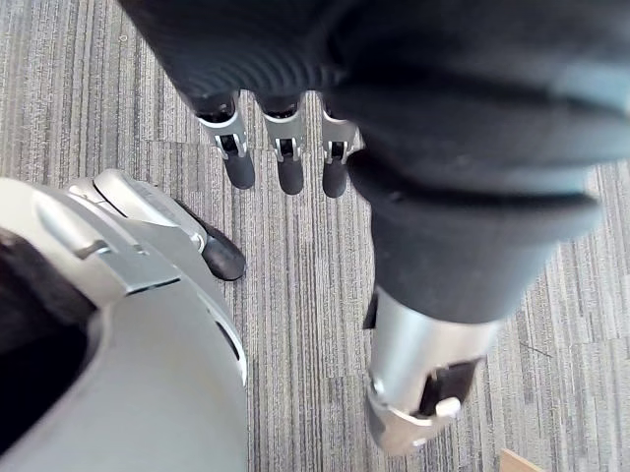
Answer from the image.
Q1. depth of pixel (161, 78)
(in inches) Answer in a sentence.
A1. It's about 22.2 inches away.

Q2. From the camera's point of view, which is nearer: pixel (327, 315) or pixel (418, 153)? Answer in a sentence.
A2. That would be pixel (418, 153).

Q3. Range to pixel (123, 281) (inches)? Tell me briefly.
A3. Estimated at 4.8 inches.

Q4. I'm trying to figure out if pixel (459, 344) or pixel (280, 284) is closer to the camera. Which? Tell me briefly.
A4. Should be pixel (459, 344).

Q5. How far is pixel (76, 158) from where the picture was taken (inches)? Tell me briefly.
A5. Estimated at 20.1 inches.

